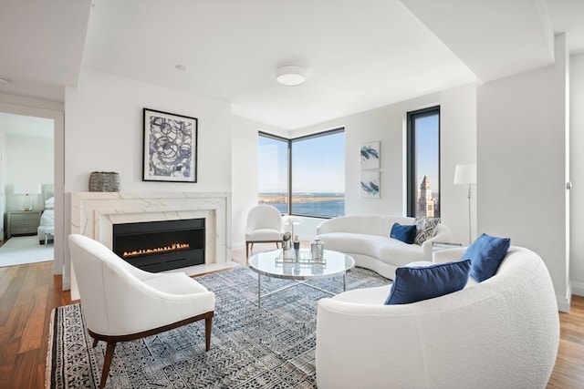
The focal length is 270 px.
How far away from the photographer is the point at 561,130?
260cm

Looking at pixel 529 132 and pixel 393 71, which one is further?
pixel 393 71

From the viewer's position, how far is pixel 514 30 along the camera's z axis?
2.08 m

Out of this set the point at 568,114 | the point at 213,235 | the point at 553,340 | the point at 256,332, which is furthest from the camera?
the point at 213,235

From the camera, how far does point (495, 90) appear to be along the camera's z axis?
2.98 m

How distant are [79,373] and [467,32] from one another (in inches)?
143

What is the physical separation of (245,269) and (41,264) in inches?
128

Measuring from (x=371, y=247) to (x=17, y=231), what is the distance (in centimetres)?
790

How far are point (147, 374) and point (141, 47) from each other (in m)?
2.96

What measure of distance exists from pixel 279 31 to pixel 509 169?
8.99 ft

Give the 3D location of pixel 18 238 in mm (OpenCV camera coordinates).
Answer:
(-6190, 992, 6199)

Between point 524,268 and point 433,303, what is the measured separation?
66cm

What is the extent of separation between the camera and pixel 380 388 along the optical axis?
112 centimetres

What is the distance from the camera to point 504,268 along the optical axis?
5.10 feet

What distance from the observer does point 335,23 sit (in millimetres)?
2428

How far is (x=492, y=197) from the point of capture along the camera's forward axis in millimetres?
3008

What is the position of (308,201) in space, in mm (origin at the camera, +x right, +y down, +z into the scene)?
(409, 177, 6633)

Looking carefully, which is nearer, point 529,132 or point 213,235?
point 529,132

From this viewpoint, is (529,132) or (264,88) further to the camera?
(264,88)

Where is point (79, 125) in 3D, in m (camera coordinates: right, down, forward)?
(-2.51, -0.82, 3.24)

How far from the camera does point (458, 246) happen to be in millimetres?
3242

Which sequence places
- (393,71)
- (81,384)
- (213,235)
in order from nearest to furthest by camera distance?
(81,384) < (393,71) < (213,235)

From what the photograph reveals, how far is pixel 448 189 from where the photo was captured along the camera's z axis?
4.13 m
